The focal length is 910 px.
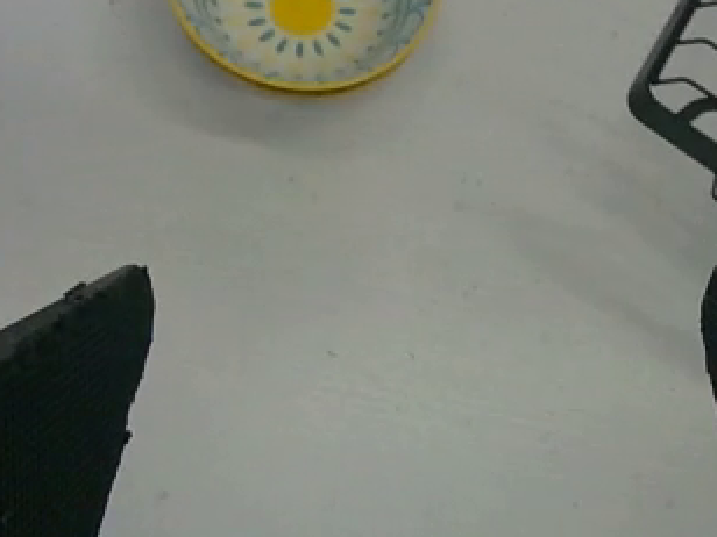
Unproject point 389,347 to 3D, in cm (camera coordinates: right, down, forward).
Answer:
(1.6, 3.7, 43.8)

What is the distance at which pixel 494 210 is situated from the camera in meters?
0.460

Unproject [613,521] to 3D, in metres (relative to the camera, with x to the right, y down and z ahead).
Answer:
(0.123, 0.122, 0.438)

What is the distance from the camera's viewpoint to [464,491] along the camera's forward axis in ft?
1.412

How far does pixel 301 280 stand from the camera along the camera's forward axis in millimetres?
438

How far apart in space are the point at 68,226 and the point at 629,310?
0.275m

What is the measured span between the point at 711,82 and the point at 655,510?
240 mm

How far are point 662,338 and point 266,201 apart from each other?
213mm

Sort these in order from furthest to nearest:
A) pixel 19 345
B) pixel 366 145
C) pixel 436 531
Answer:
pixel 366 145 > pixel 436 531 > pixel 19 345

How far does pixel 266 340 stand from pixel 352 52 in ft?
0.468

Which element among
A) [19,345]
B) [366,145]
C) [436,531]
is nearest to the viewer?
[19,345]

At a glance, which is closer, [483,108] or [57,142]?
[57,142]

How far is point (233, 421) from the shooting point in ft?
1.379

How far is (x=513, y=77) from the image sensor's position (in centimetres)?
47.7

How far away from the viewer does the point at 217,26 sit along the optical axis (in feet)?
1.394

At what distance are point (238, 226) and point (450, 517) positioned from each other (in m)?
0.167

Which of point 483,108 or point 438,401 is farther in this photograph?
point 483,108

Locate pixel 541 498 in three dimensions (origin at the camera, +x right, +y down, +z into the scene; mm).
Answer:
(87, 109, 435)

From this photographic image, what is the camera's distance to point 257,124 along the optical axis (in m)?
0.449

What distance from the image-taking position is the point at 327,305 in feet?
1.434

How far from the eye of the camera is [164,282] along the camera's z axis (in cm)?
42.7

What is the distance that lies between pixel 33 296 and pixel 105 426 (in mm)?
304
